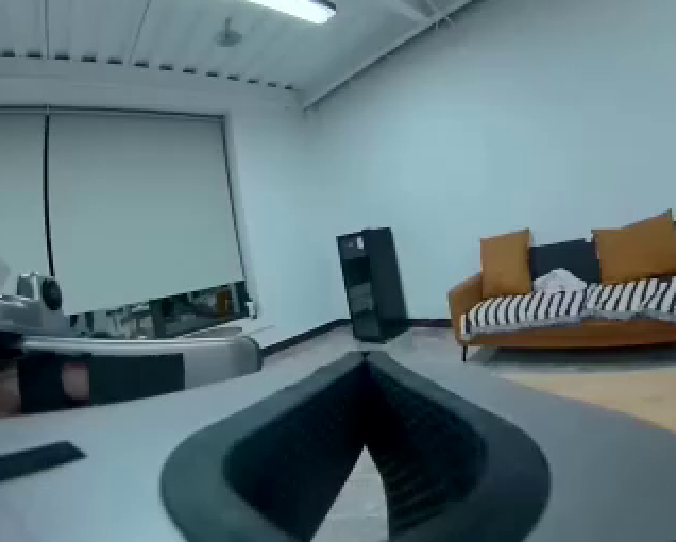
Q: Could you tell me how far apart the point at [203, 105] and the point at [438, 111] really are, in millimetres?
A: 2288 mm
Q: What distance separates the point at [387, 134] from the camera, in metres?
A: That's 2.862 m.
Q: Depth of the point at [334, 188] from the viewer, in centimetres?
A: I'd estimate 352.6 cm.
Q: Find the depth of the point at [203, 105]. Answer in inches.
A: Maybe 111.0 in.
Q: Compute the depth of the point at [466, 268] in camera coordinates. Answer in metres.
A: Its depth is about 2.602 m.
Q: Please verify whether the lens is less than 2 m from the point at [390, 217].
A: No
